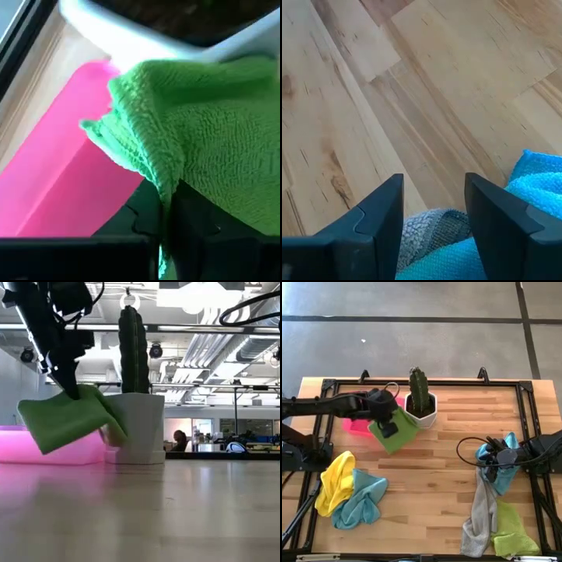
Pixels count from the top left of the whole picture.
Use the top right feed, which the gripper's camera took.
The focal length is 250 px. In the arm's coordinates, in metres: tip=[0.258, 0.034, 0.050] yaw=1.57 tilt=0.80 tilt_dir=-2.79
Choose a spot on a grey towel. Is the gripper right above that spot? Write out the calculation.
Grey towel: at (427, 228)
Going straight down, the gripper lands at: (461, 202)
Error right in the image ≈ -0.016 m
Error up in the image ≈ -0.016 m
Image right, in the arm's axes = (cos(yaw), sin(yaw)) = (cos(1.57), sin(1.57)) = (0.001, 1.000)
Image up, in the arm's axes = (-sin(yaw), cos(yaw)) = (-1.000, 0.001)
Move = error right * image right + error up * image up = -0.016 * (0.001, 1.000) + (-0.016) * (-1.000, 0.001) = (0.016, -0.016) m
Target = tip + move = (0.258, 0.034) + (0.016, -0.016) = (0.274, 0.018) m
Distance to move = sqrt(0.016^2 + (-0.016)^2) = 0.023 m
Lined up (within 0.02 m)? 0.023 >= 0.02, so no
